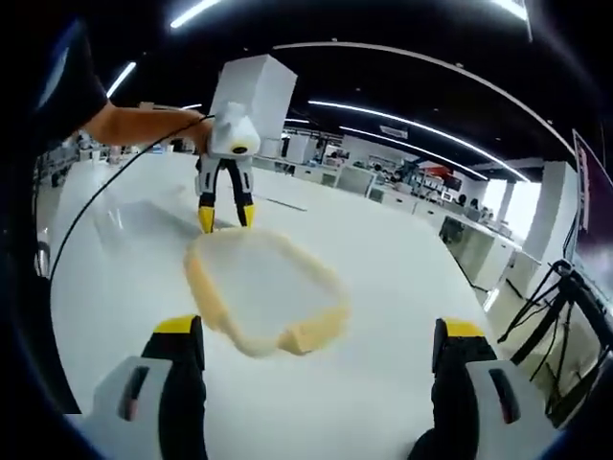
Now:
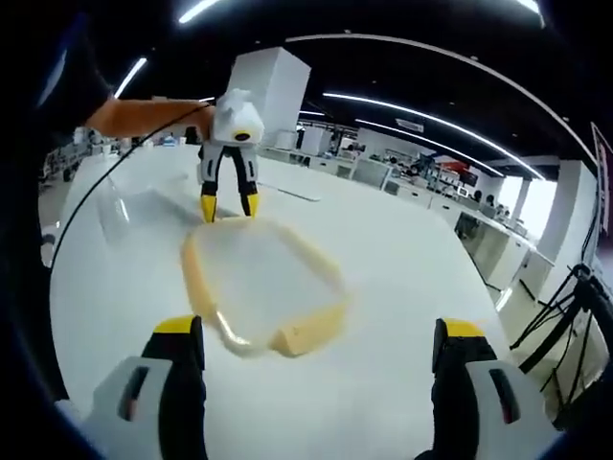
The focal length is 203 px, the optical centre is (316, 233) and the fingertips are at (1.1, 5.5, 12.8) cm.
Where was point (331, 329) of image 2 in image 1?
[333, 331]
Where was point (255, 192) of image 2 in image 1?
[250, 203]
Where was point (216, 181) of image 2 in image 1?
[214, 193]
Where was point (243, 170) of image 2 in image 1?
[239, 181]
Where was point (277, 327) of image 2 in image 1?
[285, 327]
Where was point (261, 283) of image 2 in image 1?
[263, 289]
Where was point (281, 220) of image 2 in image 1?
[276, 230]
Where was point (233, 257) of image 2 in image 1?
[234, 265]
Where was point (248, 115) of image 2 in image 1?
[246, 129]
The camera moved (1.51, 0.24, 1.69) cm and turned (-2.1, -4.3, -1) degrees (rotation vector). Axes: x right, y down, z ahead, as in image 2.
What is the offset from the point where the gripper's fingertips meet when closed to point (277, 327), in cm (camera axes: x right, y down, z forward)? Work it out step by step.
Match in image 1: (285, 327)
Lens distortion: small
Without the rotation = (285, 327) rotated by (2.1, 4.3, 1) degrees = (299, 317)
Disparity in x = 299 - 277 = 22 px
Pixels from centre = 299 - 316 = -17 px
Depth = (focal length * move right - pixels from centre * move ahead) / disparity = (203 * 1.51 - (-17) * 1.69) / 22 = (306.53 - (-28.73)) / 22 = 335.26 / 22 = 15.2 cm
Right of the camera ~ -3.3 cm
Down from the camera ~ 7.7 cm
Offset = (right, down, depth) - fingertips = (-3.3, 7.7, 15.2) - (1.1, 5.5, 12.8) = (-4.4, 2.2, 2.4) cm
Would closing now pinch that exact spot? no
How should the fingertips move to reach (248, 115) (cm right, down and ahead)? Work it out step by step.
Match in image 1: (246, 129)
Lens distortion: too large to triangulate
Estimated depth ~ 23.6 cm
Right of the camera ~ -9.5 cm
Down from the camera ~ -16.5 cm
Offset = (right, down, depth) - fingertips = (-9.5, -16.5, 23.6) - (1.1, 5.5, 12.8) = (-10.6, -22.0, 10.8) cm
Would closing now pinch that exact spot? no
